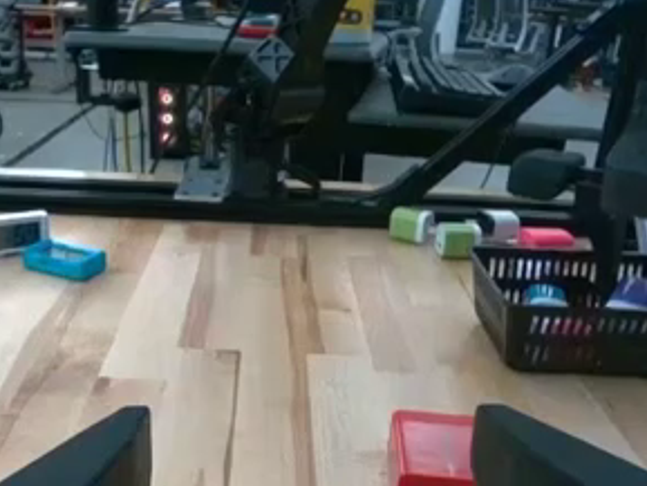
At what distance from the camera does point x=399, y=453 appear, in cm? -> about 34.0 centimeters
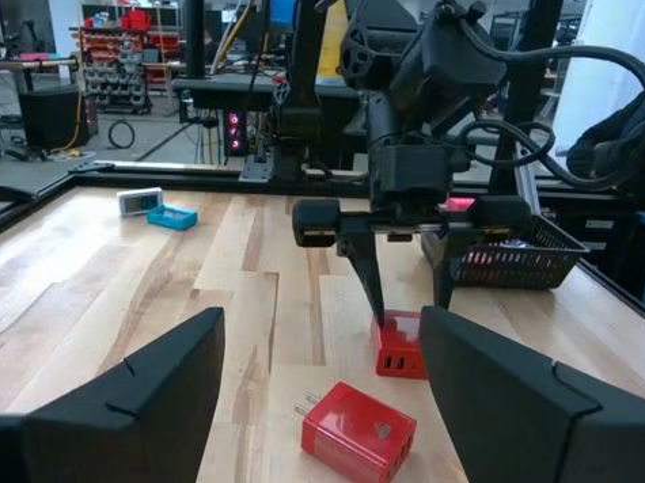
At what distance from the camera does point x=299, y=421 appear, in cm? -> about 28.2 centimeters
